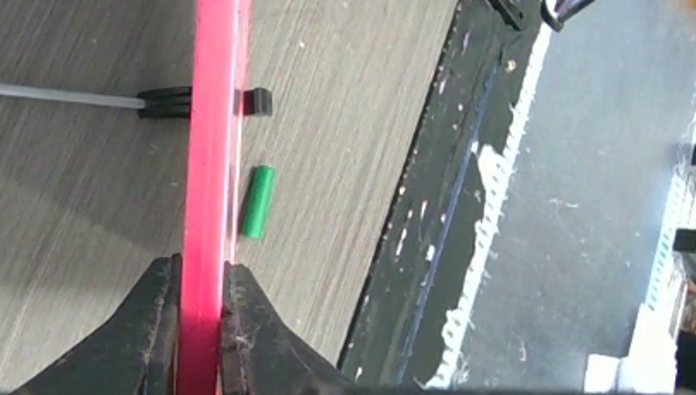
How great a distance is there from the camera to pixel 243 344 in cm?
9.9

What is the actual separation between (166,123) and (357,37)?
0.549 feet

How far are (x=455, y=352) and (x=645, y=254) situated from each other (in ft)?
1.25

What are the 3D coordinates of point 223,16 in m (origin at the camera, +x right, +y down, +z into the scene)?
(-0.020, -0.029, 0.116)

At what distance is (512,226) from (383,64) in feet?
0.70

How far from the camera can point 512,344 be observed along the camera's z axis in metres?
0.67

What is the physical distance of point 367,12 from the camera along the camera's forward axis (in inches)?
19.83

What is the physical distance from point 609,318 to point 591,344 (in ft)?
0.15

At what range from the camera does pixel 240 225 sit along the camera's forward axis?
1.373 ft

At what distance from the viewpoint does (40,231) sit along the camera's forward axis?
325 mm

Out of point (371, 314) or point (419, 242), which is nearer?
point (371, 314)

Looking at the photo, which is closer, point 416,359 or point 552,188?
point 416,359

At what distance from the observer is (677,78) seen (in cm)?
94.7

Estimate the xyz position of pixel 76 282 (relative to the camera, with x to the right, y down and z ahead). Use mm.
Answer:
(-130, 41, 342)

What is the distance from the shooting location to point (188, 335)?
11.1 cm

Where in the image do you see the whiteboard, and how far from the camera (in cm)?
(221, 30), 11.6 cm

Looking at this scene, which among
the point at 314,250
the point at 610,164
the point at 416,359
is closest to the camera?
the point at 314,250

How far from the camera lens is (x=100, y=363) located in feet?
0.29
